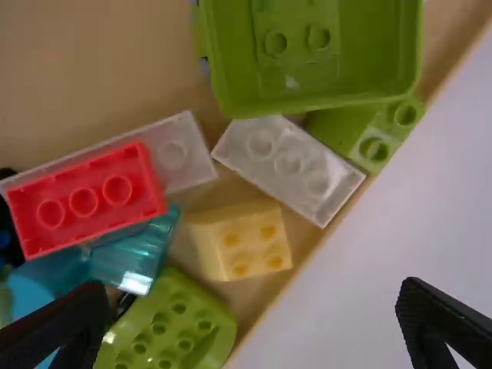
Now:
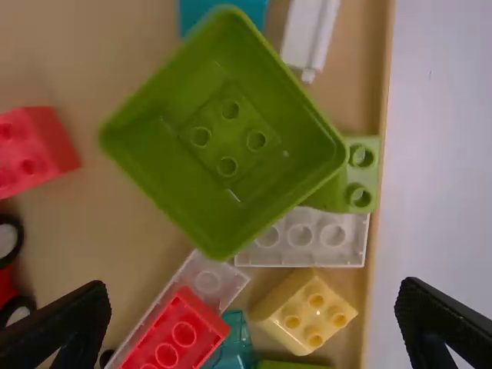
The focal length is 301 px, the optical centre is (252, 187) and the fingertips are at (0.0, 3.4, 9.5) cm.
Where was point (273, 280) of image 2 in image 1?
[233, 197]
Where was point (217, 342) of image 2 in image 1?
[148, 215]
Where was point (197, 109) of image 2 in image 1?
out of view
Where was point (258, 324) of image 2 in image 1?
[192, 227]
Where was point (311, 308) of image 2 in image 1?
[257, 237]
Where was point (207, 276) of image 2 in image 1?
[176, 148]
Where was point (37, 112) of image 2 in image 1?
out of view
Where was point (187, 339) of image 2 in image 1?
[118, 196]
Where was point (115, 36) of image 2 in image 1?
out of view
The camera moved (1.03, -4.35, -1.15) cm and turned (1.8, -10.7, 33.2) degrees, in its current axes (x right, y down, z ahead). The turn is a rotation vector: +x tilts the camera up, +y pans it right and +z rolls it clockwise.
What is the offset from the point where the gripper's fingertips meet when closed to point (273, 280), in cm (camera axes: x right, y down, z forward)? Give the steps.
Same point in image 1: (233, 197)
Lens distortion: small
Corrected for the turn = (233, 197) rotated by (-1.8, 10.7, -33.2) degrees = (298, 199)
Disparity in y = 199 - 280 = -81 px
Pixels from centre = 199 - 187 = 12 px
Depth = (focal length × move down - pixels from centre × move ahead) / disparity = (301 × (-4.35) - 12 × (-1.15)) / (-81) = (-1309.35 - (-13.8)) / (-81) = -1295.55 / (-81) = 16.0 cm
Right of the camera = (x - centre x) × depth / focal length = (273 - 252) × 16.0 / 301 = 1.1 cm
Down from the camera = (y - centre y) × depth / focal length = (280 - 187) × 16.0 / 301 = 4.9 cm
Offset = (right, down, depth) - fingertips = (1.1, 4.9, 16.0) - (0.0, 3.4, 9.5) = (1.1, 1.5, 6.5) cm
Between the fingers? no
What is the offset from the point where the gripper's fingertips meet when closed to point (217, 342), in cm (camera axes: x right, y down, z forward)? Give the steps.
Same point in image 1: (148, 215)
Lens distortion: small
Corrected for the turn = (148, 215) rotated by (-1.8, 10.7, -33.2) degrees = (238, 258)
Disparity in y = 258 - 342 = -84 px
Pixels from centre = 258 - 187 = 71 px
Depth = (focal length × move down - pixels from centre × move ahead) / disparity = (301 × (-4.35) - 71 × (-1.15)) / (-84) = (-1309.35 - (-81.65)) / (-84) = -1227.7 / (-84) = 14.6 cm
Right of the camera = (x - centre x) × depth / focal length = (217 - 252) × 14.6 / 301 = -1.7 cm
Down from the camera = (y - centre y) × depth / focal length = (342 - 187) × 14.6 / 301 = 7.5 cm
Offset = (right, down, depth) - fingertips = (-1.7, 7.5, 14.6) - (0.0, 3.4, 9.5) = (-1.7, 4.1, 5.1) cm
Between the fingers? no
